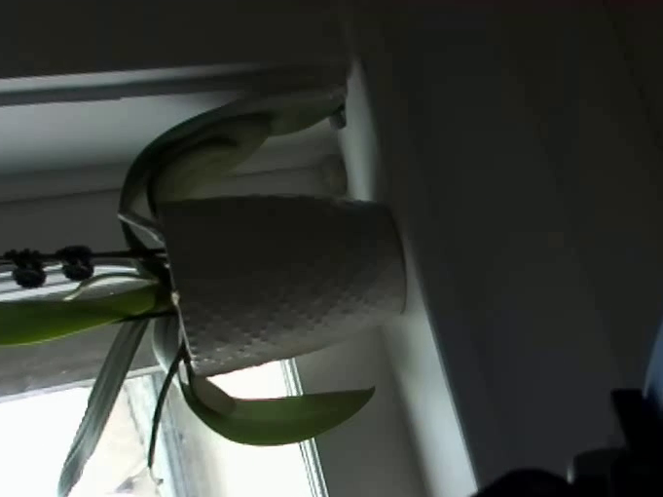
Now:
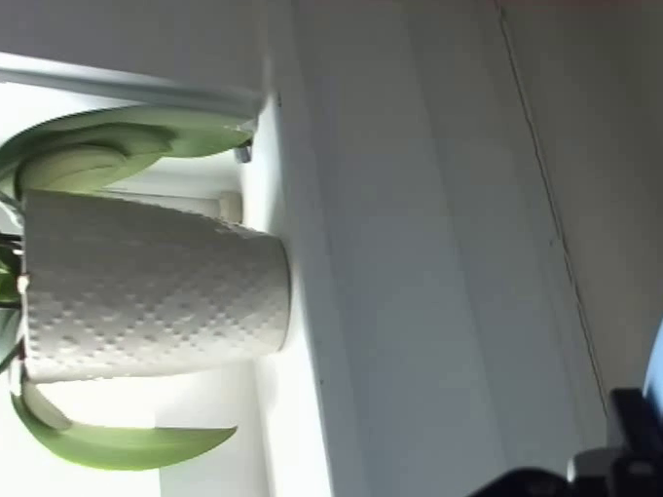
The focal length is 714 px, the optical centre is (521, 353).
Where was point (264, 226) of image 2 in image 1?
[368, 193]
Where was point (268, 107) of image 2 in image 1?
[354, 71]
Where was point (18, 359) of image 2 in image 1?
[184, 361]
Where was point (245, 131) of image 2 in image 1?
[337, 97]
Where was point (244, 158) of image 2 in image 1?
[340, 123]
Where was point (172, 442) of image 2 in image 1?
[320, 410]
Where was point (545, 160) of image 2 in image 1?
[639, 69]
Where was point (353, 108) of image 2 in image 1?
[436, 55]
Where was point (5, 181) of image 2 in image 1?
[140, 195]
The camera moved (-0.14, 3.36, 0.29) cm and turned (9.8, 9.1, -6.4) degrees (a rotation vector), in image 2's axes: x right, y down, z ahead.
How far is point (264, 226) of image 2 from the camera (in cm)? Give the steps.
In image 1: (368, 193)
Lens distortion: small
Corrected for the turn = (368, 193) rotated by (-9.8, -9.1, 6.4) degrees = (263, 291)
Shift in y = 291 - 226 = 65 px
Pixels from centre = 291 - 353 = -62 px
Depth = (focal length * move down - pixels from centre * move ahead) / shift = (714 * 3.36 - (-62) * 0.29) / 65 = (2399.04 - (-17.98)) / 65 = 2417.02 / 65 = 37.2 cm
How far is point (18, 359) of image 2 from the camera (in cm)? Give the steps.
In image 1: (184, 361)
Lens distortion: small
Corrected for the turn = (184, 361) rotated by (-9.8, -9.1, 6.4) degrees = (21, 442)
Shift in y = 442 - 359 = 83 px
Pixels from centre = 442 - 353 = 89 px
Depth = (focal length * move down - pixels from centre * move ahead) / shift = (714 * 3.36 - 89 * 0.29) / 83 = (2399.04 - 25.81) / 83 = 2373.23 / 83 = 28.6 cm
